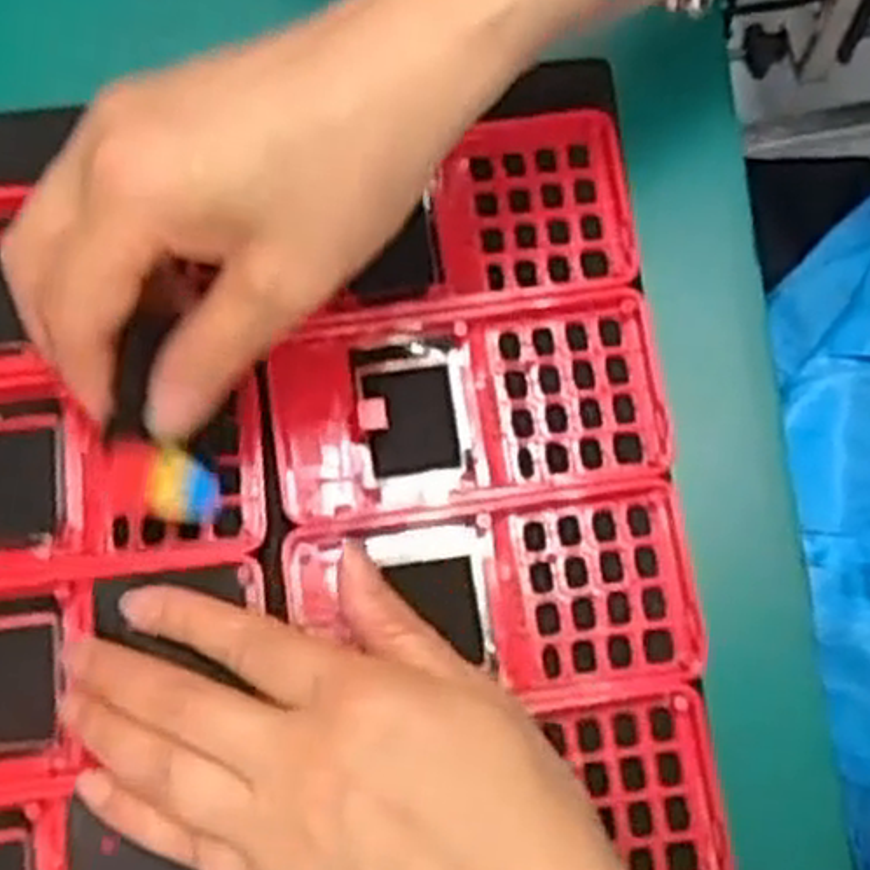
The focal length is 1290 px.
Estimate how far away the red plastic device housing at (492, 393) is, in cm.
40.3
